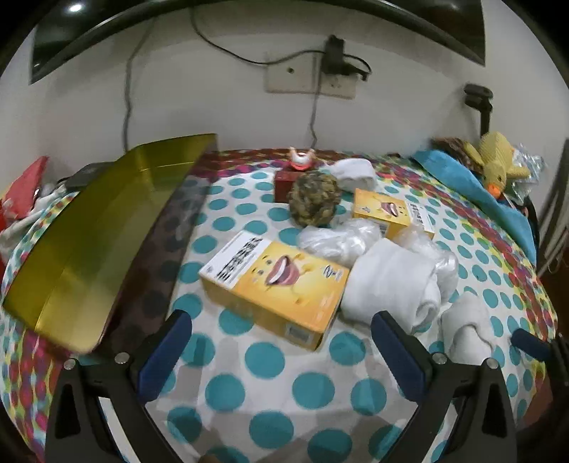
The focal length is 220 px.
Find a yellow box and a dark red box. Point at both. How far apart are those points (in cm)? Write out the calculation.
Yellow box: at (274, 285), depth ≈ 12.9 cm
Dark red box: at (284, 181), depth ≈ 23.4 cm
Gap in the image plane ≈ 9.4 cm
Depth gap = 23.4 - 12.9 = 10.5 cm
Distance = sqrt(gap in the image plane^2 + depth gap^2) = sqrt(9.4^2 + 10.5^2) = 14.1 cm
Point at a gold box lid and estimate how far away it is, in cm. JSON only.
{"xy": [95, 228], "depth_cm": 20.2}
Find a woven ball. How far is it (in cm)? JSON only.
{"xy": [315, 201], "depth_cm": 19.0}
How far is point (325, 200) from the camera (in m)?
0.191
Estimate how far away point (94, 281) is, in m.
0.148
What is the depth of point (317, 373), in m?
0.114
